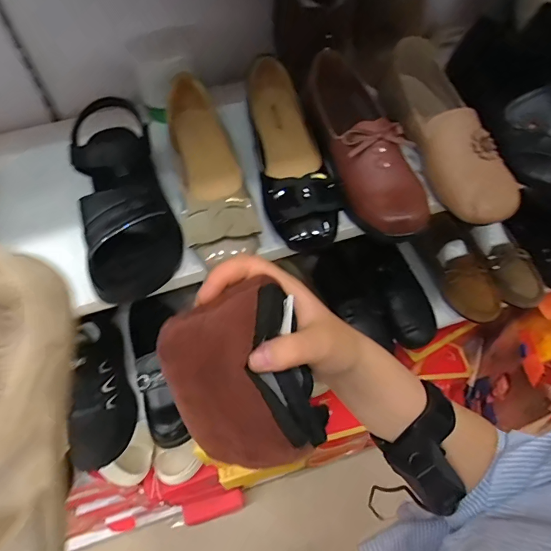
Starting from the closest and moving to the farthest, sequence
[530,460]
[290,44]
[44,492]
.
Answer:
[44,492] → [530,460] → [290,44]

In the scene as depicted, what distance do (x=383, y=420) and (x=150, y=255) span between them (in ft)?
0.824

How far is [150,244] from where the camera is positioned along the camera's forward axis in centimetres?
40.5

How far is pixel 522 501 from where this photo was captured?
11.82 inches

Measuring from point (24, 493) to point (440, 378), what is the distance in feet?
2.843

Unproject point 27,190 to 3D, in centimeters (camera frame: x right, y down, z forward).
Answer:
(-30.5, -10.4, 53.1)

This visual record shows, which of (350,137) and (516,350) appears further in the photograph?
(516,350)

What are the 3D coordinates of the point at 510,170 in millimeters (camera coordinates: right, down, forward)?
(248, -111, 457)

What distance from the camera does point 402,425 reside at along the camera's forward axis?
1.107 ft

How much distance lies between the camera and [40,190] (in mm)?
534

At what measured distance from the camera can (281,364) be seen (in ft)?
0.801

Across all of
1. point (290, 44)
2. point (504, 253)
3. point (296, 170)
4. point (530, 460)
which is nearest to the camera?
point (530, 460)

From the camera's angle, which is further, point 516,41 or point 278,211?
point 516,41

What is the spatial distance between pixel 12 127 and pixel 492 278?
2.544 ft

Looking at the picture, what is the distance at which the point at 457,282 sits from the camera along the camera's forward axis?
2.459ft

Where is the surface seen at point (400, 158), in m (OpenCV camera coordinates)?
(0.126, -0.118, 0.438)

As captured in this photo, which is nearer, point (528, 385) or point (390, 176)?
point (390, 176)

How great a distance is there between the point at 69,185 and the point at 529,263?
0.741m

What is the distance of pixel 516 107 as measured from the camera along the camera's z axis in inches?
17.95

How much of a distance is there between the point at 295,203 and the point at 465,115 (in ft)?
0.645

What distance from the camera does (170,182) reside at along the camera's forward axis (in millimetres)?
475

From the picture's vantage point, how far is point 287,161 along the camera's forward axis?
47.5 centimetres

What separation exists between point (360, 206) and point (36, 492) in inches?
13.21
